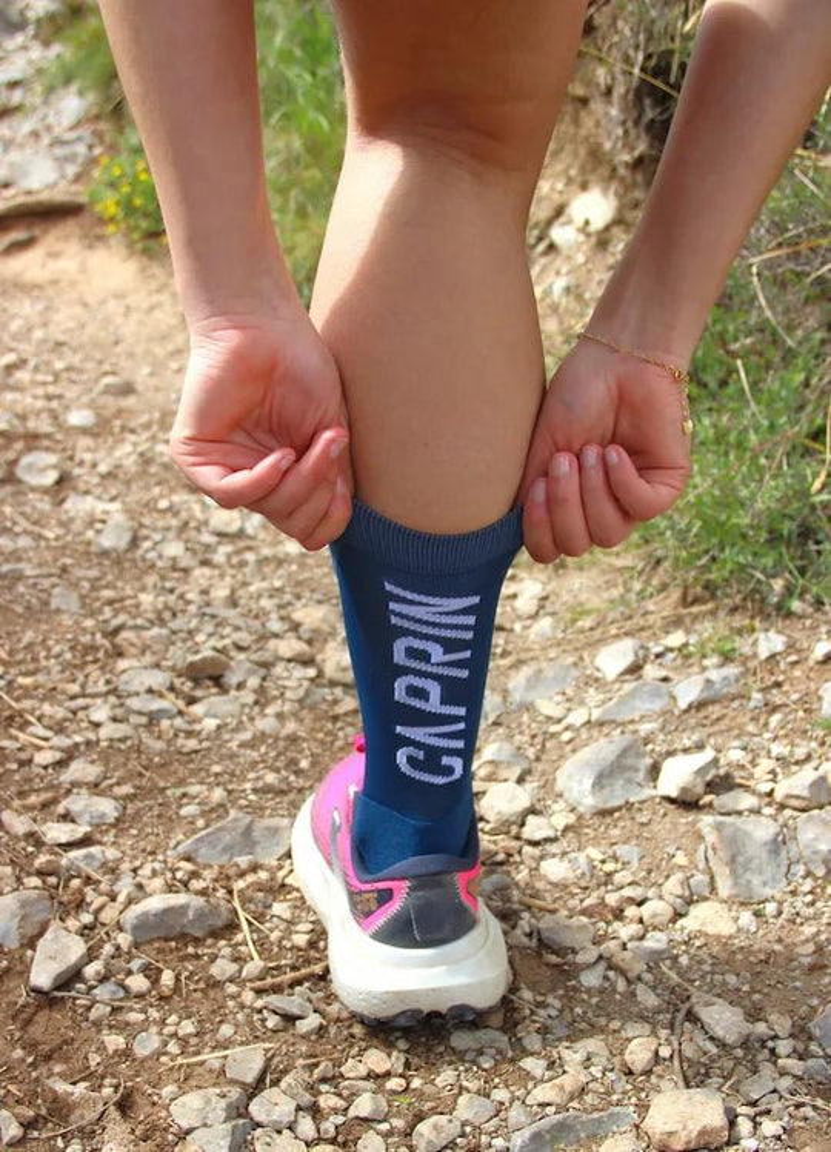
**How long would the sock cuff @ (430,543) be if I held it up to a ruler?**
9.8 centimeters.

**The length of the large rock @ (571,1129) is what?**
6.6 centimeters.

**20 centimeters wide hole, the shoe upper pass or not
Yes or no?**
Yes.

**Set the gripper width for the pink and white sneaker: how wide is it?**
10.4 centimeters.

